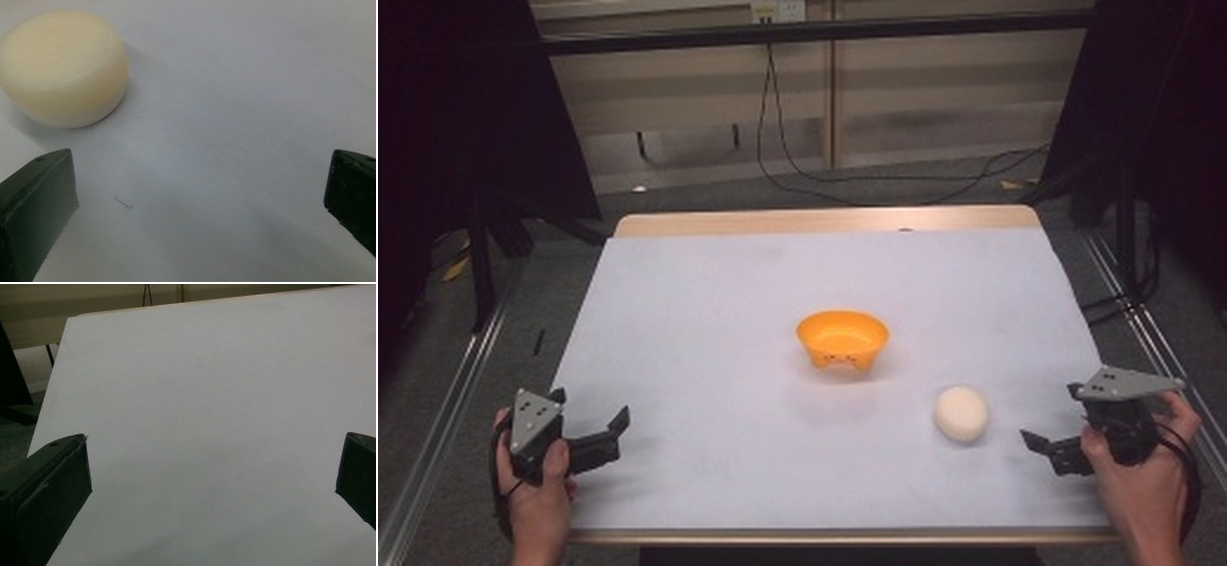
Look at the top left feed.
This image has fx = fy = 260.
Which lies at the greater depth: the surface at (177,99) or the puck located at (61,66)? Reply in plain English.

The surface at (177,99) is farther.

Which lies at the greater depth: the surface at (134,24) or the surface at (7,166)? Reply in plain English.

The surface at (134,24) is farther.

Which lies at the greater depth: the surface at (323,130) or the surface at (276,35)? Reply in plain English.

The surface at (276,35) is farther.

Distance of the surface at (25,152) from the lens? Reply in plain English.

Somewhere near 13.5 cm.

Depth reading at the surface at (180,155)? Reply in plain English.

Somewhere near 14.0 cm.

